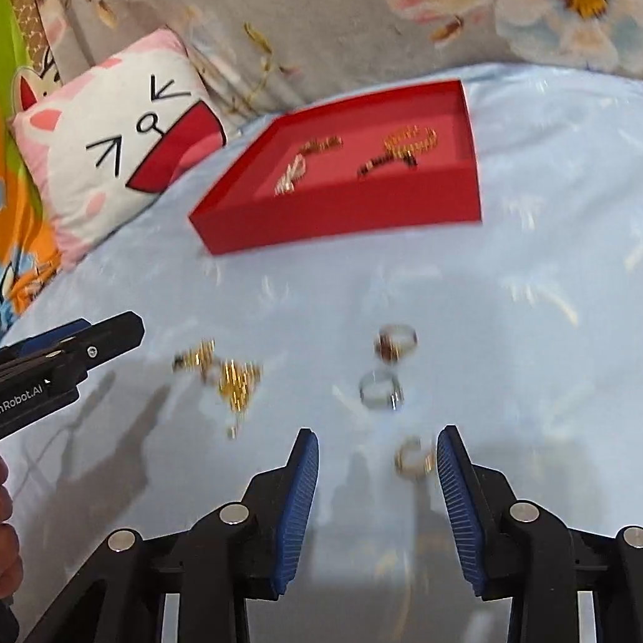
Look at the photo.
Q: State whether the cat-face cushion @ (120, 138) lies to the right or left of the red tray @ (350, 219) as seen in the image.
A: left
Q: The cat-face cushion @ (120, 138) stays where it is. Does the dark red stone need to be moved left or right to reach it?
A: left
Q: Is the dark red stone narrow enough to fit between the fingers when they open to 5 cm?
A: Yes
